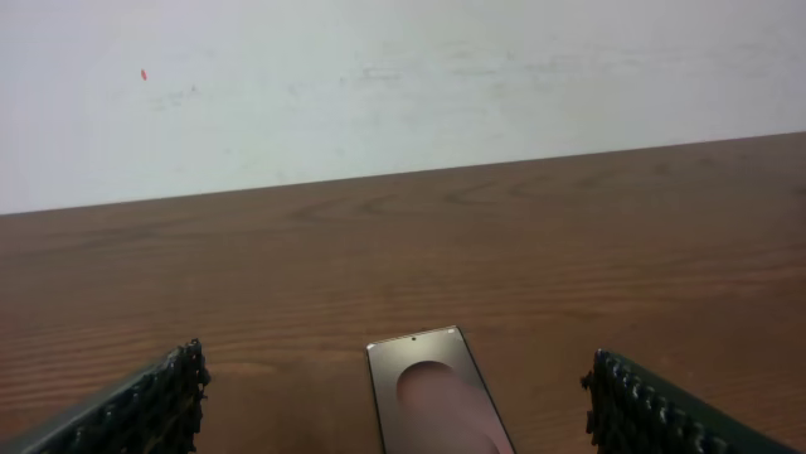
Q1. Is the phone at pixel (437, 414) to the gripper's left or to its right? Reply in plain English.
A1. With the gripper as reference, the phone at pixel (437, 414) sits to the right.

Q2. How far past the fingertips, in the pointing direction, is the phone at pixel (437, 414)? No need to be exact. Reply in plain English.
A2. The phone at pixel (437, 414) lies ahead of the gripper tips, along the gripper axis, by 12 cm.

